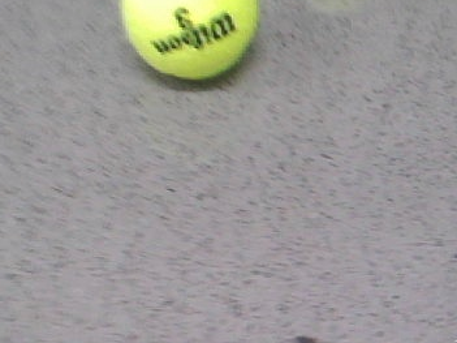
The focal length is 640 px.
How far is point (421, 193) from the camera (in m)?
0.322
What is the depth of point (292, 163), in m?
0.328
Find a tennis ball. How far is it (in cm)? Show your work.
Location: (190, 18)
Edge pixels: (123, 23), (257, 23)
Size in the image = 257 − 123 = 134 px
True size ≈ 6.9 cm
Distance = focal length × true size / size in the image = 640 × 6.9 / 134 = 33.0 cm
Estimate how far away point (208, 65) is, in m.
0.334
